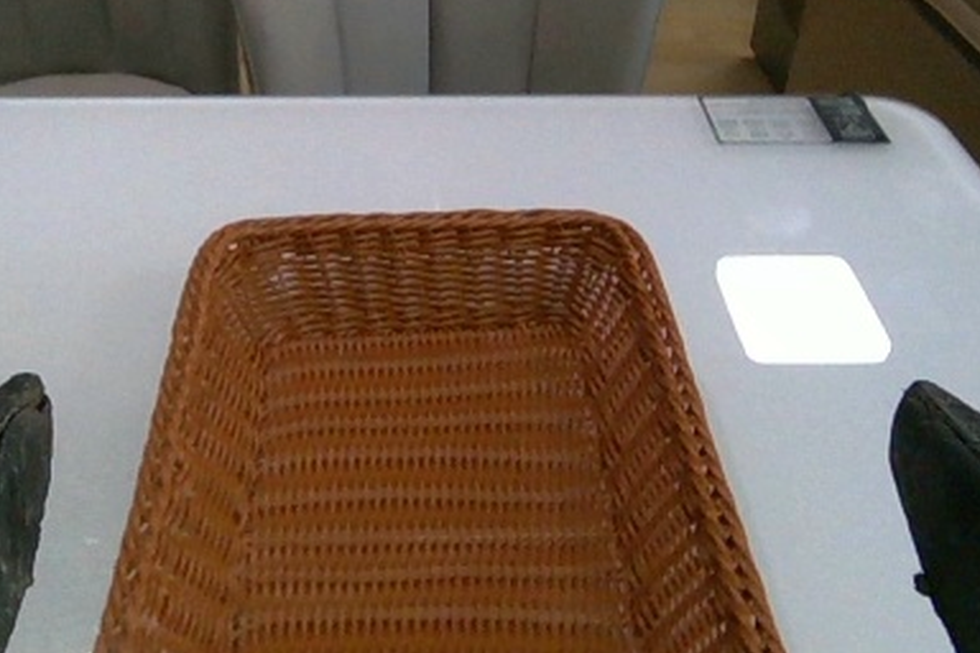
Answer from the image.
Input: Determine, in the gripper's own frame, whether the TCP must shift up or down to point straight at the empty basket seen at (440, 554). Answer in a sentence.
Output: To aim directly at the empty basket seen at (440, 554), the end effector must shift, in its own frame, down.
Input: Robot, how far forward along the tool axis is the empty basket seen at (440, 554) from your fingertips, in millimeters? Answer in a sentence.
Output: The gripper's remaining advance to be level with the empty basket seen at (440, 554) is 236 millimeters.
